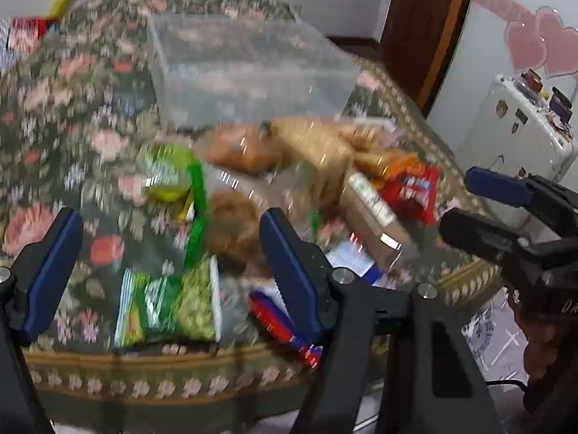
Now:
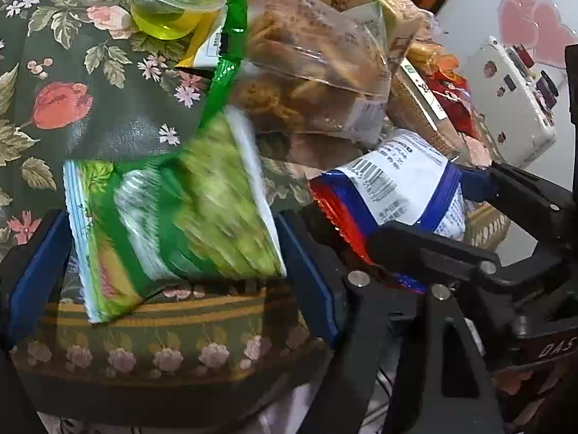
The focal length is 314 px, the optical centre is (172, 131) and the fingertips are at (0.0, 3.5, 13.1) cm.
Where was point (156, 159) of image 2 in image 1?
[164, 276]
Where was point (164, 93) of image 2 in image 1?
[167, 241]
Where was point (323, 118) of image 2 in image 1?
[260, 254]
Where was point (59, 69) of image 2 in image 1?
[103, 227]
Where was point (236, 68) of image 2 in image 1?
[204, 226]
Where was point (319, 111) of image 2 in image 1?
[255, 251]
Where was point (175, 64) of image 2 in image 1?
[177, 215]
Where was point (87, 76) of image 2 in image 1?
[120, 232]
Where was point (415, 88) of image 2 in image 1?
[364, 204]
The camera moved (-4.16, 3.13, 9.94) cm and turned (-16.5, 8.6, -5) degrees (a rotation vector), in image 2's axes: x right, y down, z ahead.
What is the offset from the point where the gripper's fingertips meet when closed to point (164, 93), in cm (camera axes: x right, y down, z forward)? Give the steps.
Match in image 1: (167, 241)
Lens distortion: too large to triangulate
Estimated depth ≈ 14.8 cm
Right of the camera = (x - centre x) · depth / focal length = (164 - 172) · 14.8 / 314 = -0.4 cm
Down from the camera = (y - centre y) · depth / focal length = (93 - 131) · 14.8 / 314 = -1.8 cm
Offset = (right, down, depth) - fingertips = (-0.4, -1.8, 14.8) - (0.0, 3.5, 13.1) = (-0.4, -5.3, 1.7) cm
Is that point where the fingertips would close? no
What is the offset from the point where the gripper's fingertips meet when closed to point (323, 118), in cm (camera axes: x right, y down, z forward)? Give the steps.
Match in image 1: (260, 254)
Lens distortion: large, but it mostly cancels out here
Corrected for the turn = (260, 254) rotated by (16.5, -8.6, 5) degrees = (200, 160)
Parallax in x = 200 - 323 = -123 px
Pixels from centre = 200 - 172 = 28 px
Depth = (focal length · move right - pixels from centre · move ahead) / parallax = (314 · (-4.16) - 28 · 9.94) / (-123) = (-1306.24 - 278.32) / (-123) = -1584.56 / (-123) = 12.9 cm
Right of the camera ≈ 6.7 cm
Down from the camera ≈ -0.6 cm
Offset = (right, down, depth) - fingertips = (6.7, -0.6, 12.9) - (0.0, 3.5, 13.1) = (6.7, -4.1, -0.2) cm
Is that point where the fingertips would close? no
